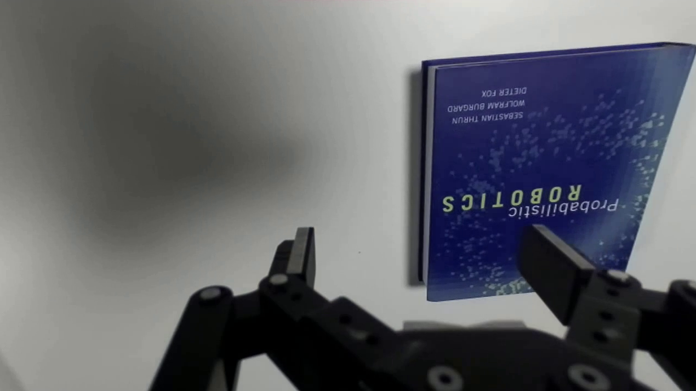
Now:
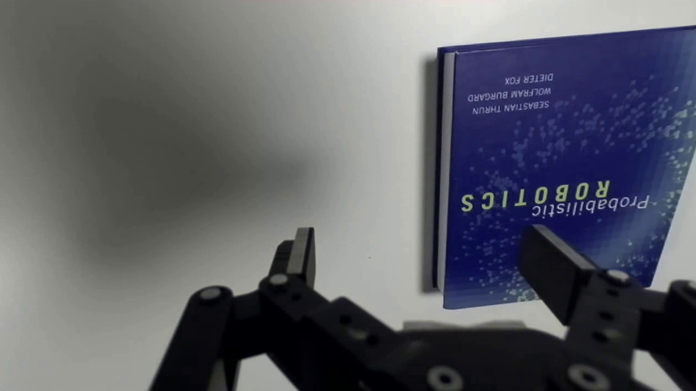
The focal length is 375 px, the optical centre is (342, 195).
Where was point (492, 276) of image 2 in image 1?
[472, 271]
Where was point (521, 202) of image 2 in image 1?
[498, 204]
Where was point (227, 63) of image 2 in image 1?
[227, 73]
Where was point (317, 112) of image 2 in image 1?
[310, 118]
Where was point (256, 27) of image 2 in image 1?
[254, 41]
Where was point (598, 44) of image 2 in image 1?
[568, 60]
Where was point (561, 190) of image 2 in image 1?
[536, 193]
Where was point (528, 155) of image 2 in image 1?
[504, 161]
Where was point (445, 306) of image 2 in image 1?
[429, 298]
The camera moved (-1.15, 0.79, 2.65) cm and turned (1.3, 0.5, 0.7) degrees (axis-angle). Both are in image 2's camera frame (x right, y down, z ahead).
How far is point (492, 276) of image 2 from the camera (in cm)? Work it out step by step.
Same point in image 1: (472, 271)
Lens distortion: small
Corrected for the turn = (472, 271) rotated by (-1.3, -0.5, -0.7) degrees = (470, 278)
Disparity in x = 470 - 492 = -22 px
Pixels from centre = 470 - 342 = 128 px
Depth = (focal length · move right - pixels from centre · move ahead) / disparity = (375 · (-1.15) - 128 · 2.65) / (-22) = (-431.25 - 339.2) / (-22) = -770.45 / (-22) = 35.0 cm
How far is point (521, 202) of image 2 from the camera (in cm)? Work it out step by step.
Same point in image 1: (498, 204)
Lens distortion: small
Corrected for the turn = (498, 204) rotated by (-1.3, -0.5, -0.7) degrees = (494, 211)
Disparity in x = 494 - 521 = -27 px
Pixels from centre = 494 - 342 = 152 px
Depth = (focal length · move right - pixels from centre · move ahead) / disparity = (375 · (-1.15) - 152 · 2.65) / (-27) = (-431.25 - 402.8) / (-27) = -834.05 / (-27) = 30.9 cm
